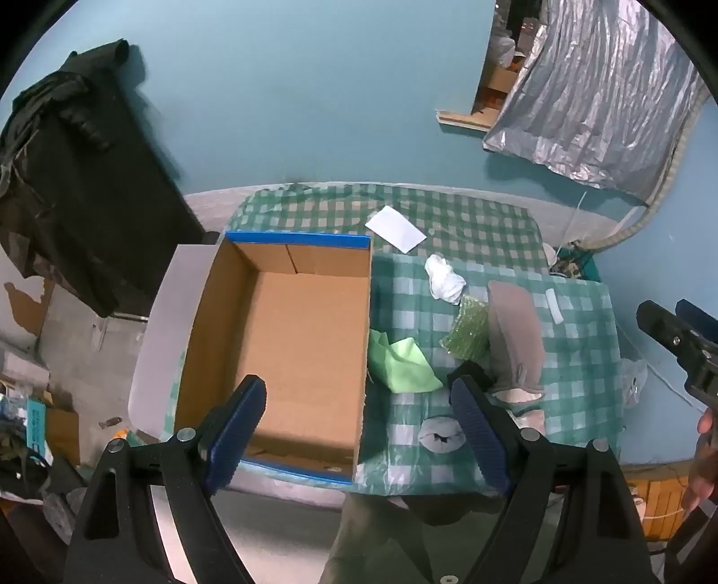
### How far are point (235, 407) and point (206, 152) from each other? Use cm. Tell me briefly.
approx 103.8 cm

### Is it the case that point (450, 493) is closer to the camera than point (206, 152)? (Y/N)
Y.

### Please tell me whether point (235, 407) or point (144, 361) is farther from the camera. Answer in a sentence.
Point (144, 361) is the more distant one.

